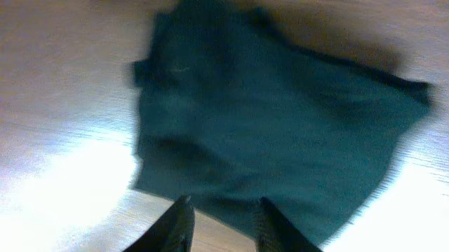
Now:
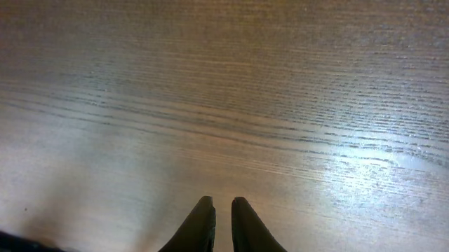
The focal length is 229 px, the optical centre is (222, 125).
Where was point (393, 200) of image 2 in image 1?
out of view
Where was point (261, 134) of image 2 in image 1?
out of view
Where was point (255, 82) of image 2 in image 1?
out of view
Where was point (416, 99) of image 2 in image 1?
out of view
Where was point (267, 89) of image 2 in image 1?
out of view
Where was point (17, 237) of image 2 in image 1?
out of view
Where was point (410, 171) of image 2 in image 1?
out of view
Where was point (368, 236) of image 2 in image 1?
out of view
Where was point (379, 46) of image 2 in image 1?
out of view
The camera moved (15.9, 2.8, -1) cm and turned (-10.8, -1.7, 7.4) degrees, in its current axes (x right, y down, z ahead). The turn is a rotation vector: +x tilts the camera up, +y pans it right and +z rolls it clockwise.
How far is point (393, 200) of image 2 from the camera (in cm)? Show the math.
In image 1: out of view, so can't triangulate
Depth by eye ≈ 19.0 cm
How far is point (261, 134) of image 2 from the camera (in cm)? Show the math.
In image 1: out of view, so can't triangulate
Depth by eye ≈ 18.8 cm
